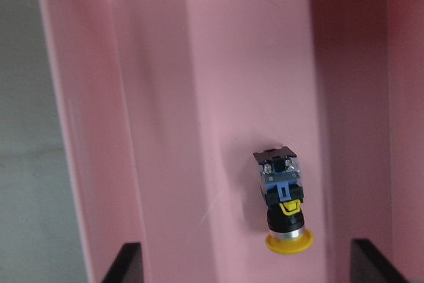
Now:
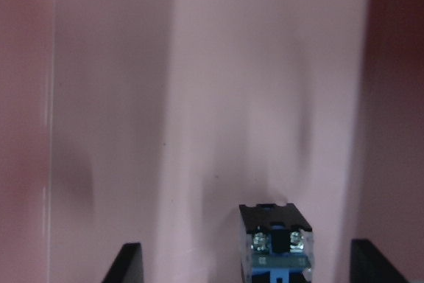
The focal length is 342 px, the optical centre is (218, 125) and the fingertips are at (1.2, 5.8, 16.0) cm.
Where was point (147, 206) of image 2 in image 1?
[196, 163]
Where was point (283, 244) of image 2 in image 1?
[281, 166]
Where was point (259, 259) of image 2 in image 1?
[269, 178]
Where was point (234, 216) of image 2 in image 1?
[251, 160]
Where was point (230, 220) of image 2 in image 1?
[249, 164]
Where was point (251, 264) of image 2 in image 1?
[264, 182]
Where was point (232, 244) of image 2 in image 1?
[253, 178]
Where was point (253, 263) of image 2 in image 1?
[266, 181]
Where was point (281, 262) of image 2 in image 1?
[282, 177]
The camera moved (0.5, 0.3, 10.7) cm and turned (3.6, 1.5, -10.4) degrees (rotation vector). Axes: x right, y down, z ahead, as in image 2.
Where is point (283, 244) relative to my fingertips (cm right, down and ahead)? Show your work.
Match in image 1: (281, 166)
Lens distortion: small
With the camera's turn undone = (281, 166) rotated by (-3.6, -1.5, 10.4) degrees = (262, 198)
Parallax in y = 198 - 244 = -46 px
Pixels from centre = 198 - 125 = 73 px
Depth = (focal length × move down - pixels from centre × move ahead) / parallax = (342 × 0.3 - 73 × 10.7) / (-46) = (102.6 - 781.1) / (-46) = -678.5 / (-46) = 14.8 cm
Right of the camera = (x - centre x) × depth / focal length = (283 - 218) × 14.8 / 342 = 2.8 cm
Down from the camera = (y - centre y) × depth / focal length = (244 - 125) × 14.8 / 342 = 5.1 cm
Offset = (right, down, depth) - fingertips = (2.8, 5.1, 14.8) - (1.2, 5.8, 16.0) = (1.6, -0.7, -1.2) cm
Between the fingers? yes
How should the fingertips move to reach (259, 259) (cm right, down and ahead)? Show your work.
Match in image 1: (269, 178)
Lens distortion: small
With the camera's turn undone = (269, 178) rotated by (-3.6, -1.5, 10.4) degrees = (248, 208)
Parallax in y = 208 - 259 = -51 px
Pixels from centre = 208 - 125 = 83 px
Depth = (focal length × move down - pixels from centre × move ahead) / parallax = (342 × 0.3 - 83 × 10.7) / (-51) = (102.6 - 888.1) / (-51) = -785.5 / (-51) = 15.4 cm
Right of the camera = (x - centre x) × depth / focal length = (259 - 218) × 15.4 / 342 = 1.8 cm
Down from the camera = (y - centre y) × depth / focal length = (259 - 125) × 15.4 / 342 = 6.0 cm
Offset = (right, down, depth) - fingertips = (1.8, 6.0, 15.4) - (1.2, 5.8, 16.0) = (0.6, 0.2, -0.6) cm
Between the fingers? yes
